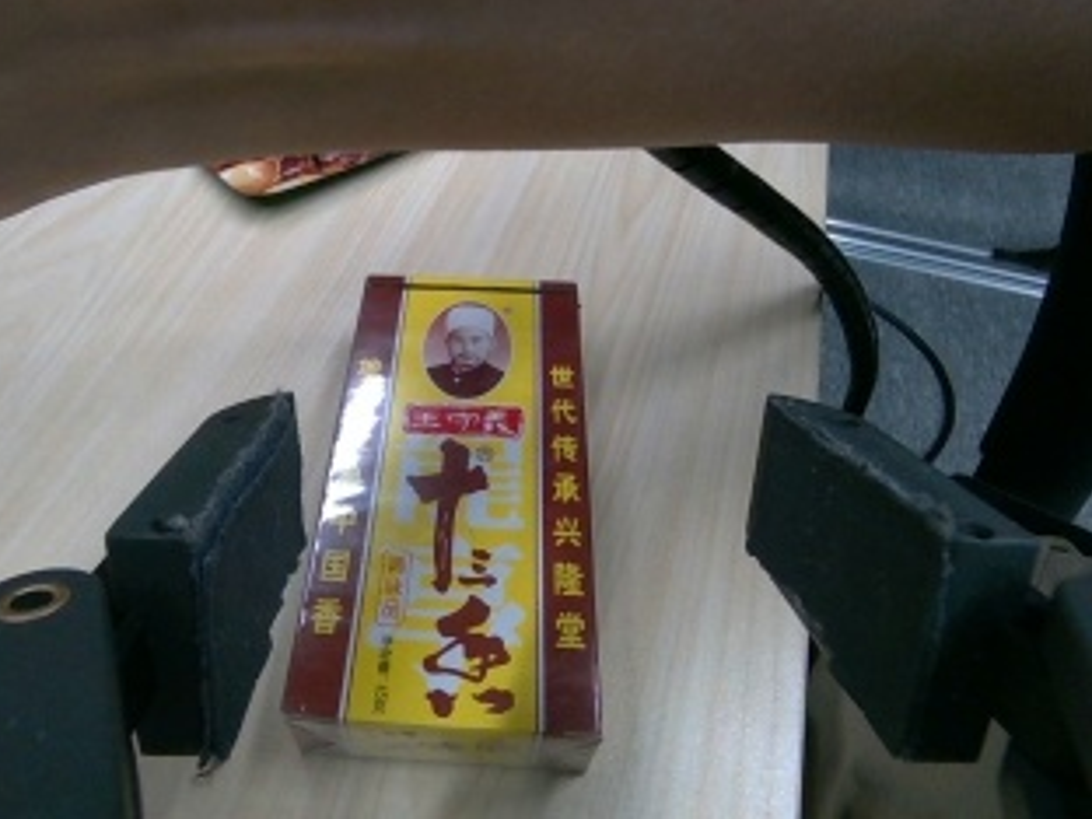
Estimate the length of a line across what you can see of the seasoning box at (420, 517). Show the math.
Real size ≈ 5.7 cm
Opposite edges: (323, 512), (589, 528)
Size in the image = √((589 − 323)² + (528 − 512)²) = 266 px
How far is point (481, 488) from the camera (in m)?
0.167
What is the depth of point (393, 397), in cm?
18.3
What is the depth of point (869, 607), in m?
0.077
